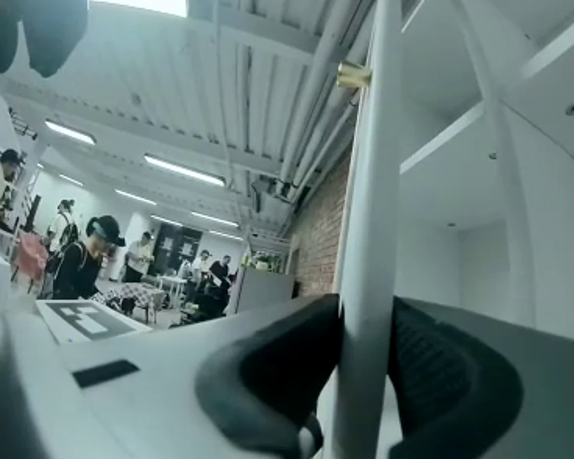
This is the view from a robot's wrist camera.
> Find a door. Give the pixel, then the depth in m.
<370, 195>, 0.10 m
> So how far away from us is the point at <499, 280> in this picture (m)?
0.28
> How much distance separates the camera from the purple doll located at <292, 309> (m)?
no purple doll in this image
